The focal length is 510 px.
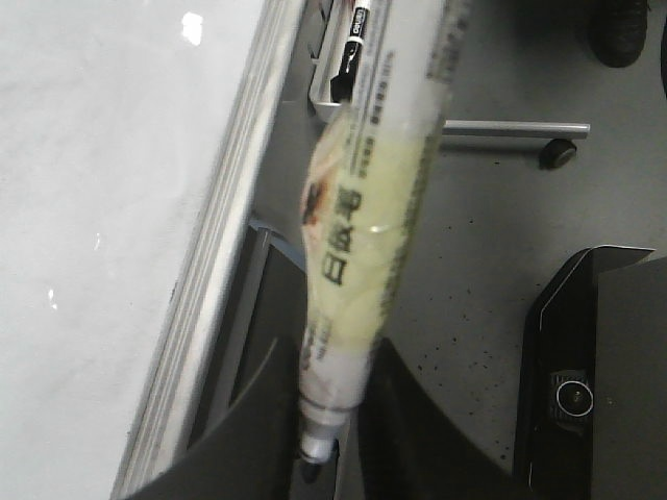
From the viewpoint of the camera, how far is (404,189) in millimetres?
89

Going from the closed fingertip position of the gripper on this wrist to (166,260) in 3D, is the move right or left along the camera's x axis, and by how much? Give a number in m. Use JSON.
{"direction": "left", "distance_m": 0.067}

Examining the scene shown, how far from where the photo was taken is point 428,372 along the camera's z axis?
101.5cm

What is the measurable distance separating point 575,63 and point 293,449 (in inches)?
49.84

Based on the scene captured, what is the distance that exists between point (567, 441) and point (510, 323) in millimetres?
269

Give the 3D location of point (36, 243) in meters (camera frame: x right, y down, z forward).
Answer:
(-0.105, 0.005, 0.184)

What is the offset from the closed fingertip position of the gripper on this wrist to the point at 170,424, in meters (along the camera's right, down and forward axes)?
(-0.062, 0.041, 0.079)

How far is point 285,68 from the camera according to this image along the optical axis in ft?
0.798

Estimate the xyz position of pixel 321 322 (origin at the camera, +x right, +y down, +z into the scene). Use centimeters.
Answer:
(-0.3, 1.8, 10.1)

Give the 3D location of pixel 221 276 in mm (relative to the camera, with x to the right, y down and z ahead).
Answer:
(-47, 20, 212)

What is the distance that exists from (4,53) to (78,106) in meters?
0.029

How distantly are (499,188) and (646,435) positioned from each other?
0.598 m

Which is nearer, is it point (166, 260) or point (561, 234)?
point (166, 260)

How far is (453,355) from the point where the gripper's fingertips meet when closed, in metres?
0.951

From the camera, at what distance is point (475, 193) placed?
111.8 cm

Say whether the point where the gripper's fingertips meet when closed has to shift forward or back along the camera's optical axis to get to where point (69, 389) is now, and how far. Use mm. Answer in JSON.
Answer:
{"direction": "forward", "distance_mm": 65}

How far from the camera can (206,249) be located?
0.213 meters

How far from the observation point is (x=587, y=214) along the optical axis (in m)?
1.047

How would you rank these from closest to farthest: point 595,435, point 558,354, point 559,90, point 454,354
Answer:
point 595,435, point 558,354, point 454,354, point 559,90

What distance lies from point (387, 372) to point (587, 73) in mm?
1235

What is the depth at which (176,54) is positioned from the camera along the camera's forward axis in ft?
0.731

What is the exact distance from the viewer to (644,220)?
1018 millimetres

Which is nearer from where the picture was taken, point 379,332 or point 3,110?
point 379,332

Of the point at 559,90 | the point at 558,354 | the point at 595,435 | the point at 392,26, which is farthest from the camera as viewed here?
the point at 559,90

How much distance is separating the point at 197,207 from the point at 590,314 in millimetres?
751

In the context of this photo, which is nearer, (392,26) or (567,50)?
(392,26)

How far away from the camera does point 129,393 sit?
0.629ft
